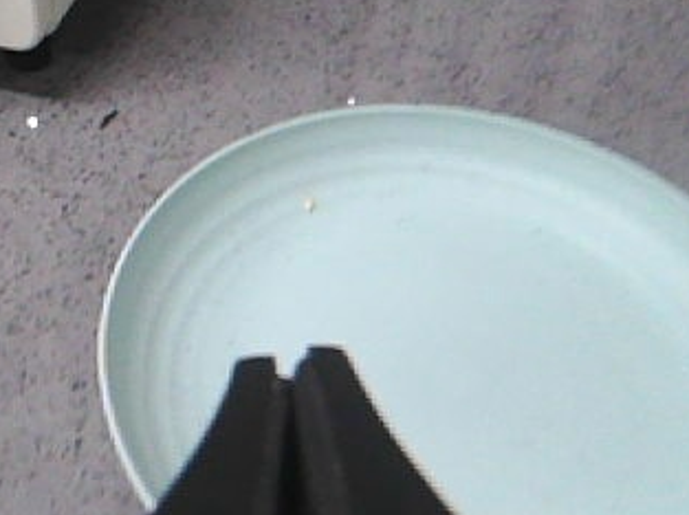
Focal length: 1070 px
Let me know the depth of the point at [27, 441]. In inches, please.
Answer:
11.8 inches
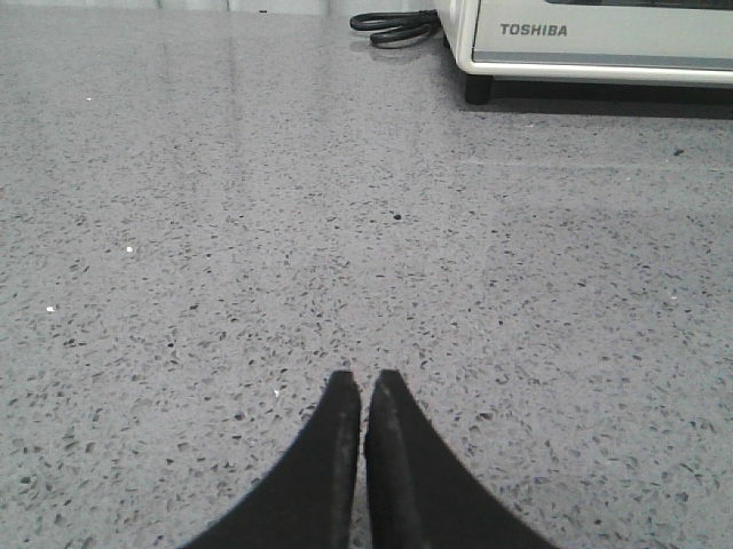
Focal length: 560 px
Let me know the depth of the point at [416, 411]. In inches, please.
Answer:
3.7 inches
